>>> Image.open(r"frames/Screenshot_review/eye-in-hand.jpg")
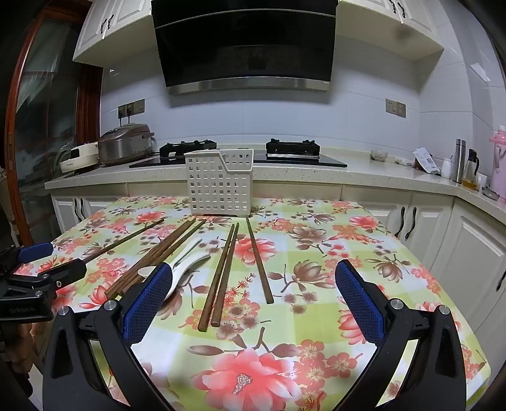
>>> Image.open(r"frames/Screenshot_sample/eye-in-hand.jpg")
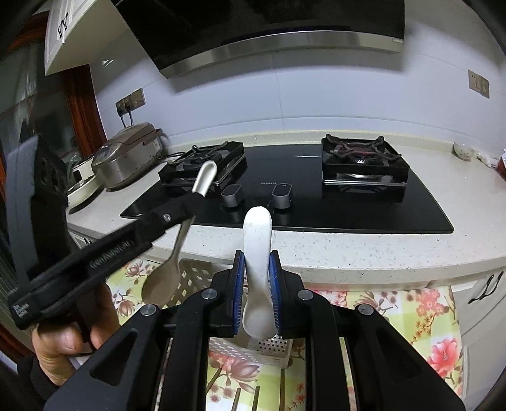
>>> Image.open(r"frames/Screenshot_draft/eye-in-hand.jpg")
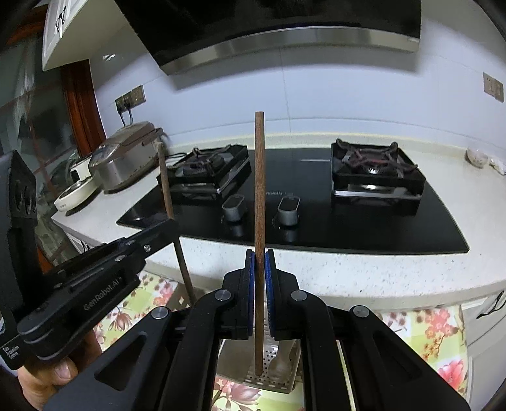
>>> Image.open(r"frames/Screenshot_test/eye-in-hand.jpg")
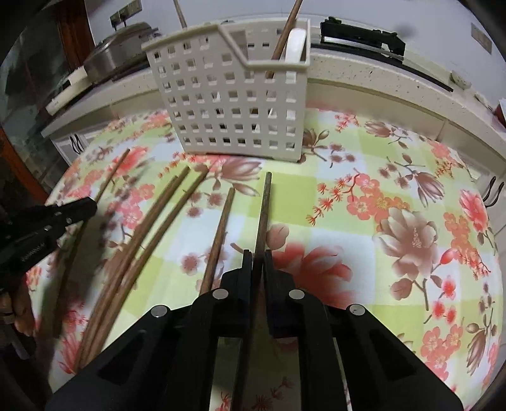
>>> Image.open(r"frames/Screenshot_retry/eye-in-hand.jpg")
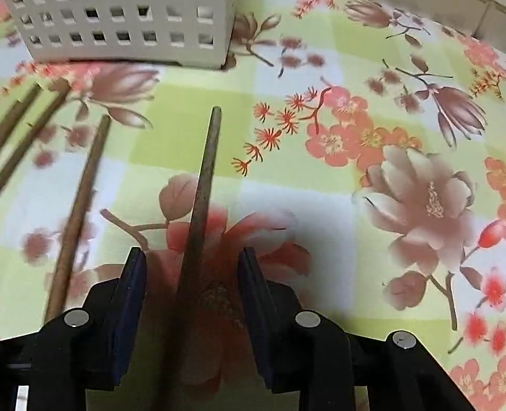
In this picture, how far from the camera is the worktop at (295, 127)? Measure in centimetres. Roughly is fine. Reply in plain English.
17 cm from the camera.
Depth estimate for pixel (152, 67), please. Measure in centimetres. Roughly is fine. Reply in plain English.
18 cm from the camera.
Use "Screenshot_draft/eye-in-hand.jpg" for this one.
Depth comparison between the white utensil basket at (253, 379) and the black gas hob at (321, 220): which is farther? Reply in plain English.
Farther: the black gas hob
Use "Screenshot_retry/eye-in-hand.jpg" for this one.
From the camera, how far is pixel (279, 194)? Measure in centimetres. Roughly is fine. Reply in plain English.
About 15 cm from the camera.
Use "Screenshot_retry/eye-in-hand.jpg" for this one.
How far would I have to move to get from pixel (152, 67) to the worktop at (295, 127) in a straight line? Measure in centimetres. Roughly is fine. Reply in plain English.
My estimate is 10 cm.
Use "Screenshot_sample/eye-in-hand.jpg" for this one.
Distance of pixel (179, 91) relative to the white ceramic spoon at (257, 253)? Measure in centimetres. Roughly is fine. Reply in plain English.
Best guess: 90 cm.
